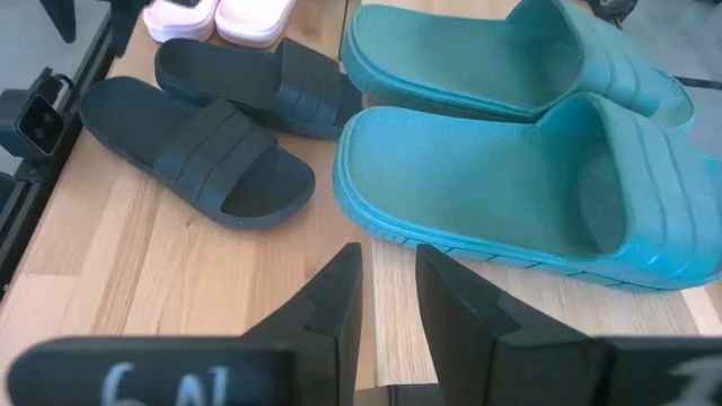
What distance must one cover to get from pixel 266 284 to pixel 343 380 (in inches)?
10.97

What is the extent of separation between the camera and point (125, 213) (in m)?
0.340

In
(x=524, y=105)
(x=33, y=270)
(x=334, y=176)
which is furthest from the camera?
(x=33, y=270)

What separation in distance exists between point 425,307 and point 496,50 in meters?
0.215

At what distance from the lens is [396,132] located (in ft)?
0.670

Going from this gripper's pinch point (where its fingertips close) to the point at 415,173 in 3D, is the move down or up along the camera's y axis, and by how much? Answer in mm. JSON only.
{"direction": "up", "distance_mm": 35}

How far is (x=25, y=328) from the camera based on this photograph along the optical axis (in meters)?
0.284

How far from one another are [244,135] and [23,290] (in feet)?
0.718

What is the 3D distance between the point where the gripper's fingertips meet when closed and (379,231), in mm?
72

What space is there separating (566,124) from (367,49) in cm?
12.7

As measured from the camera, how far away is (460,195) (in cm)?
19.4

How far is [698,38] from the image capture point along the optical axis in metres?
2.419

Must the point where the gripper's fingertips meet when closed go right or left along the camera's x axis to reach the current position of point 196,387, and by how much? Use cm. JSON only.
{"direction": "left", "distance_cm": 2.6}

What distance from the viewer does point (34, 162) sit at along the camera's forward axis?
1.111ft

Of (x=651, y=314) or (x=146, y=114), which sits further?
(x=146, y=114)

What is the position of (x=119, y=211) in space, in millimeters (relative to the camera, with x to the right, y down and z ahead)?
(-226, 8, 340)

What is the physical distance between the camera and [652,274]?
179mm

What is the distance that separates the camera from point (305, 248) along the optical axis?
1.161 ft

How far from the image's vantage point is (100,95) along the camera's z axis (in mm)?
369

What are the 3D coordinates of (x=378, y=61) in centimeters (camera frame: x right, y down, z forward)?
(1.1, -8.5, 21.8)

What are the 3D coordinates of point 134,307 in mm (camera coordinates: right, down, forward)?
(-189, 87, 304)

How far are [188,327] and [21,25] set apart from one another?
0.419m

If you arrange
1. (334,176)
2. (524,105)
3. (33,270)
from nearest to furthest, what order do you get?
(334,176) < (524,105) < (33,270)

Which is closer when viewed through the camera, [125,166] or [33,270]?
[33,270]

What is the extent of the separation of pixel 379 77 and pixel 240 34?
30.9 cm

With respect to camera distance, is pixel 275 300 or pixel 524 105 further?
pixel 275 300

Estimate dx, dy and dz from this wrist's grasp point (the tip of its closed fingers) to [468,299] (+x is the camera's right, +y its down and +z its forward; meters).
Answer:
(0.010, 0.000, -0.039)
